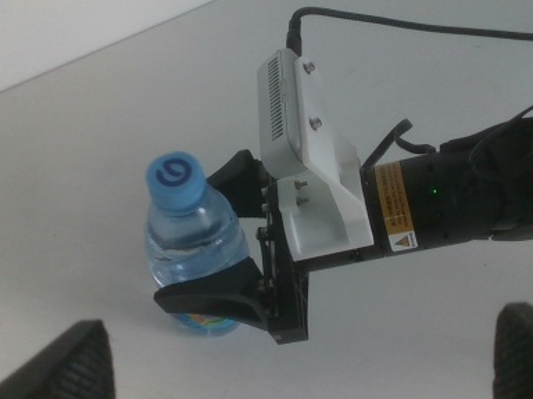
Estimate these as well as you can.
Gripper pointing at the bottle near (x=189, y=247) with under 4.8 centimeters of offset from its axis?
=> no
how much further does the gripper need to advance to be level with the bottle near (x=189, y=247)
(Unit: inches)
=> Roughly 8.9 inches ahead of the tips.
